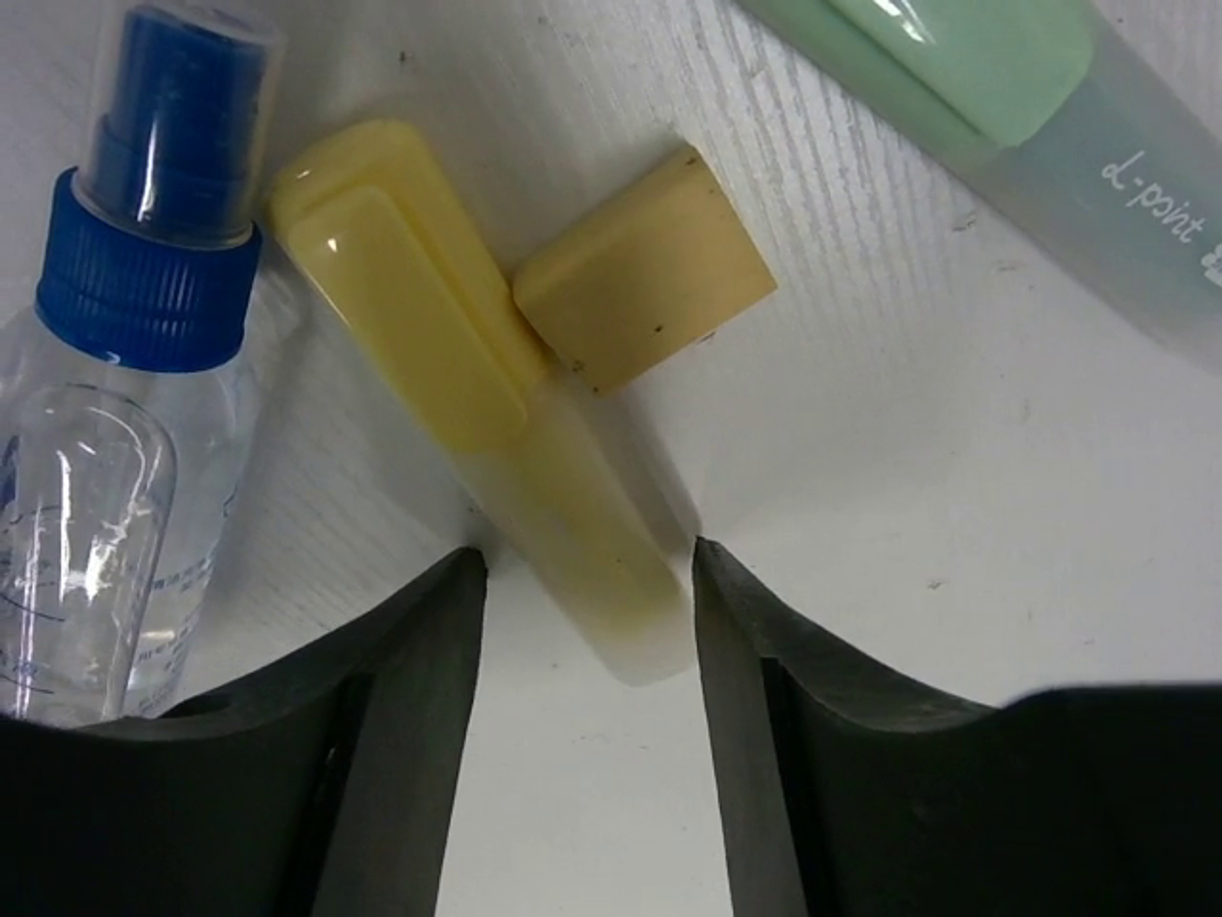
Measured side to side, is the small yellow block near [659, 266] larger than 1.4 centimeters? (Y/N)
Y.

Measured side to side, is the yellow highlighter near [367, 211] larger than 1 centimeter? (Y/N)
Y.

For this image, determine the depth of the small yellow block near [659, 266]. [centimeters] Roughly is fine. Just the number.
11

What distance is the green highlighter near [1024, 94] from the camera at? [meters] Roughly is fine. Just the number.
0.09

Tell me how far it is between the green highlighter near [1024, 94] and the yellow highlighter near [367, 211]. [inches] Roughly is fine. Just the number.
3

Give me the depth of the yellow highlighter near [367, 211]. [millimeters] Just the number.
92

